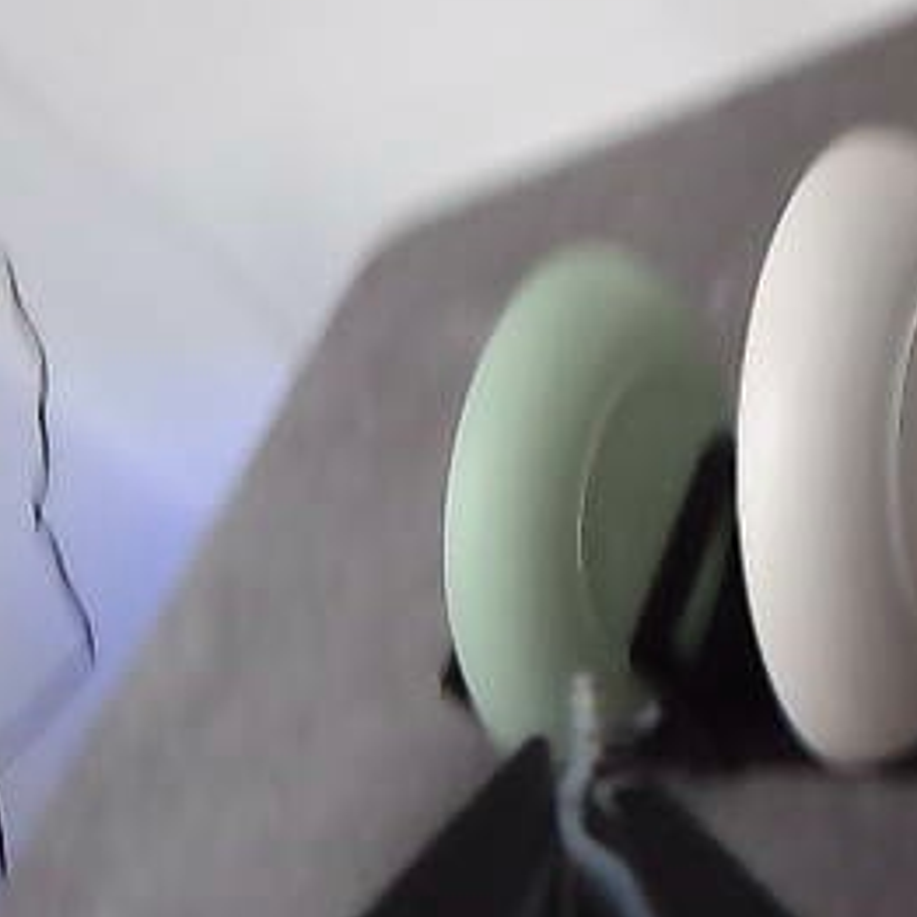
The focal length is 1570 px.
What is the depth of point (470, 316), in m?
1.022
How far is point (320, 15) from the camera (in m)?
1.062
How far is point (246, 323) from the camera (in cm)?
139.6
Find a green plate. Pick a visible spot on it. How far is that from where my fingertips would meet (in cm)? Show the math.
Where the fingertips would meet: pixel (576, 775), depth ≈ 13.4 cm
Green plate: pixel (593, 407), depth ≈ 53.9 cm
Ahead = object depth - fingertip depth = 53.9 - 13.4 = 40.5 cm
Right of the fingertips ≈ 0.5 cm
Down from the fingertips ≈ -4.8 cm
Straight-line distance = sqrt(ahead^2 + right^2 + down^2) = sqrt(40.5^2 + 0.5^2 + (-4.8)^2) = 40.8 cm
